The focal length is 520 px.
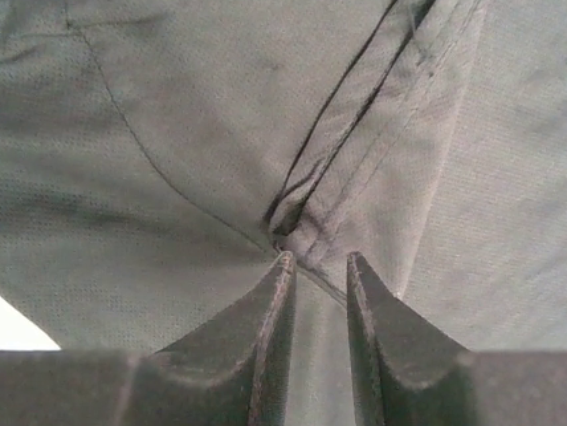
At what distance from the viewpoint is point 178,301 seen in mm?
198

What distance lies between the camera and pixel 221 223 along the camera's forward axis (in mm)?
190

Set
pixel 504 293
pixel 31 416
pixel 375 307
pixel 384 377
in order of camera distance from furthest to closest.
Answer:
pixel 504 293
pixel 375 307
pixel 384 377
pixel 31 416

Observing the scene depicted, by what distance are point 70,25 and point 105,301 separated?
3.72 inches

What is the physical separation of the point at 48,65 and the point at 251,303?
105mm

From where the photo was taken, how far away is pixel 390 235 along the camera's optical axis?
8.00 inches

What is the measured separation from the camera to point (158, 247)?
18.9 cm

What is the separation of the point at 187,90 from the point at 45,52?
4.2cm

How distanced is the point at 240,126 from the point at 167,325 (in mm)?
80

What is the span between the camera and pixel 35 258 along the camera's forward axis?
0.599 feet

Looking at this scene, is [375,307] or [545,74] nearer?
[375,307]

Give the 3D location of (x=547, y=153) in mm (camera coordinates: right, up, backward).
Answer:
(108, 24, -203)

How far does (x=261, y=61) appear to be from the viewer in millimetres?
171

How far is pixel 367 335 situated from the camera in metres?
0.090

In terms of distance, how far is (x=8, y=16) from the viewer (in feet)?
0.501

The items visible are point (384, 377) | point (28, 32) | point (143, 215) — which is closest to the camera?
point (384, 377)

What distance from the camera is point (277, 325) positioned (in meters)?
0.103

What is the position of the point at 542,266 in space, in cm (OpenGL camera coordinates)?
(11.6, -2.4, -22.4)

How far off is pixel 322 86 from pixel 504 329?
5.62 inches

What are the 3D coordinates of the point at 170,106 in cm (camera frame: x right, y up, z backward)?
(-3.7, 3.4, -17.1)

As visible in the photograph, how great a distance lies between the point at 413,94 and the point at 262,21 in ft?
0.195

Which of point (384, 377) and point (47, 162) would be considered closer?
point (384, 377)

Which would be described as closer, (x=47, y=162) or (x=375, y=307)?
(x=375, y=307)
